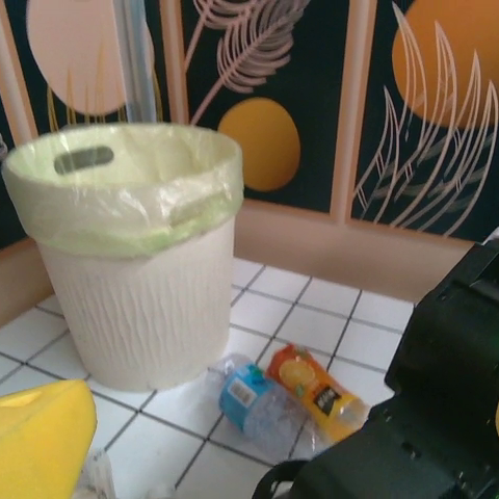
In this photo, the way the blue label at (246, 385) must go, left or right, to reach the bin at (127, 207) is left.
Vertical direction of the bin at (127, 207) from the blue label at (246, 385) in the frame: up
